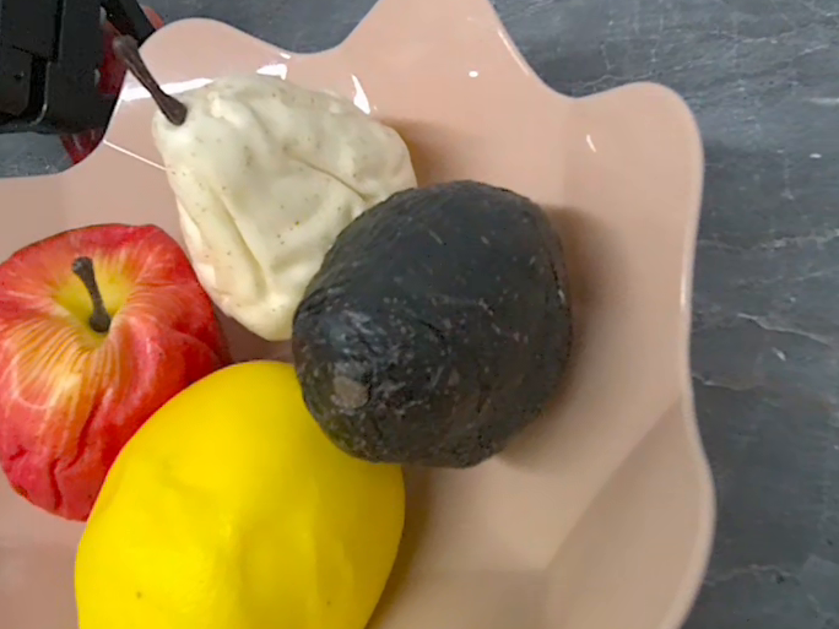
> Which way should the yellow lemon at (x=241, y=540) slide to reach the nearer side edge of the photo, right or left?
left
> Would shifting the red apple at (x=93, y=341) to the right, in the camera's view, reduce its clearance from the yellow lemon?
yes
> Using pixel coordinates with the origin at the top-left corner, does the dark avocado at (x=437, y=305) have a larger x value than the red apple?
yes
